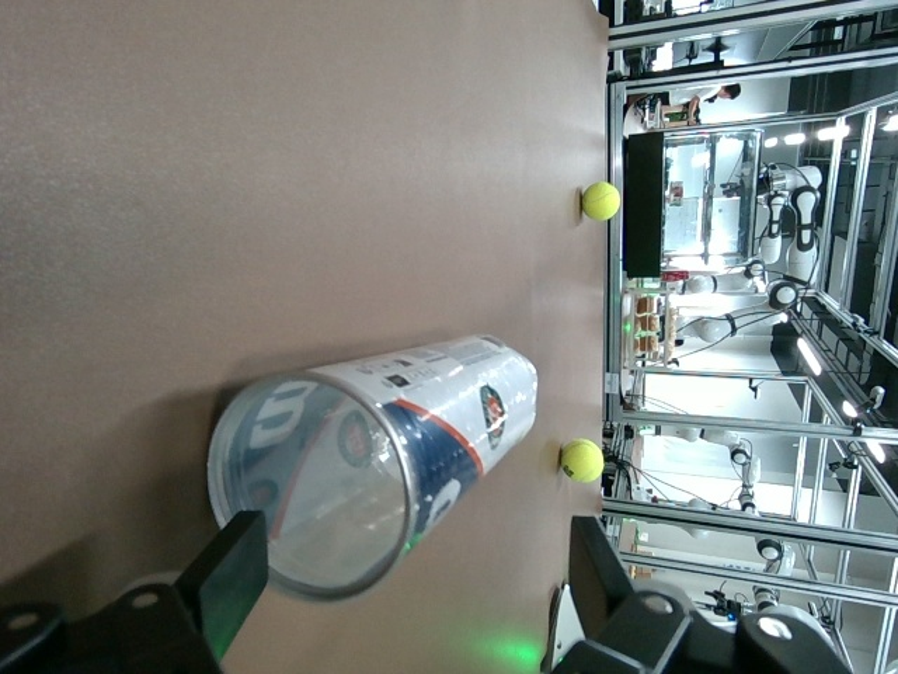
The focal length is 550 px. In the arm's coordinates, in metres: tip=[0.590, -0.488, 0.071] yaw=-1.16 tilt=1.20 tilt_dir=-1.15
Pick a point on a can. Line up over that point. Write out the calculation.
Can: pixel (354, 452)
Where the gripper would land: (398, 545)
Gap right in the image ≈ 0.074 m (measured in the arm's xy plane; from this camera angle, the point appears left of the landing spot)
Gap up in the image ≈ 0.004 m
Image right, in the arm's axes = (cos(yaw), sin(yaw)) = (cos(-1.16), sin(-1.16)) = (0.399, -0.917)
Image up, in the arm's axes = (-sin(yaw), cos(yaw)) = (0.917, 0.399)
Move = gap right * image right + gap up * image up = 0.074 * (0.399, -0.917) + 0.004 * (0.917, 0.399) = (0.033, -0.066) m
Target = tip + move = (0.590, -0.488) + (0.033, -0.066) = (0.623, -0.554) m
Length of the move = sqrt(0.033^2 + (-0.066)^2) = 0.074 m
Lined up already (within 0.02 m)? 0.074 >= 0.02, so no
